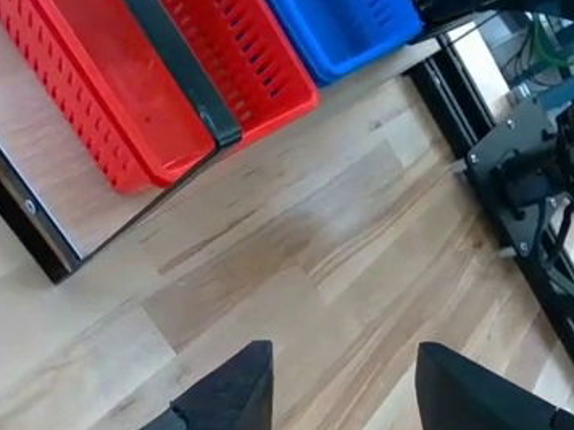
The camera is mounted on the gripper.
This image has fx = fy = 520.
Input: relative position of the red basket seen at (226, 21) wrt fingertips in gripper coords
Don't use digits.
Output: left: six centimetres, then up: nine centimetres, then forward: twenty-two centimetres
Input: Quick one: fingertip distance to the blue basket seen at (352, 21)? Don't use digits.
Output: thirty-four centimetres
